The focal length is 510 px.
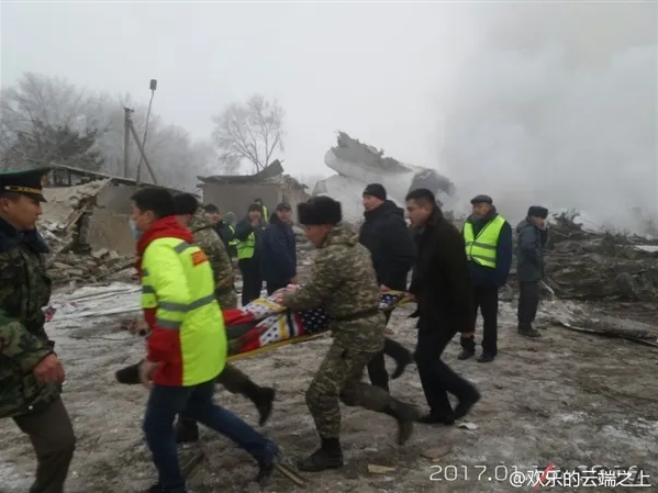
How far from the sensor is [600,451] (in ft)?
11.7

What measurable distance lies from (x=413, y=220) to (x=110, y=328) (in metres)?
5.45

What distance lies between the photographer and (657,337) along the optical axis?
21.7 ft

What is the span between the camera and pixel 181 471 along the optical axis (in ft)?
10.5

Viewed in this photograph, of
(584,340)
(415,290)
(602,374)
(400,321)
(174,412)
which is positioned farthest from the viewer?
(400,321)

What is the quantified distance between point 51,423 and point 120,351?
4133 mm

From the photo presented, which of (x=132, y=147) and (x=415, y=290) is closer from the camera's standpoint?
(x=415, y=290)

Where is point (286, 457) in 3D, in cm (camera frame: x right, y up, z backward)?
(-30, -145, -352)

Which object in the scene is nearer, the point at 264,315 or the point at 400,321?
the point at 264,315

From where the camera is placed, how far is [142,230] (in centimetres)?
273

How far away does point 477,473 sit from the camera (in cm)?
330

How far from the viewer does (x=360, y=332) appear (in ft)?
10.4

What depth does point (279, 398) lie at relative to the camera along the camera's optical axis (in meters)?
4.62

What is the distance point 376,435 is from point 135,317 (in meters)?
5.51

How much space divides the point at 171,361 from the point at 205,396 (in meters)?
0.50

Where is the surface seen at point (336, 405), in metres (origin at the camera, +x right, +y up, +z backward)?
(0.05, -1.01, -3.22)

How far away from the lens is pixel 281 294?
343 centimetres

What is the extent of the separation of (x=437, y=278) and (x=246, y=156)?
173ft

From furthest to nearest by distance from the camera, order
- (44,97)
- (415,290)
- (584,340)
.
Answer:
1. (44,97)
2. (584,340)
3. (415,290)

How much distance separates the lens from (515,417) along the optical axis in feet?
13.6

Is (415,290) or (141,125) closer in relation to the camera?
(415,290)

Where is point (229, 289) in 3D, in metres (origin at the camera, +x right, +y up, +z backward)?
(-0.78, -0.34, -4.00)

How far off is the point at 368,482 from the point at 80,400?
9.50 feet
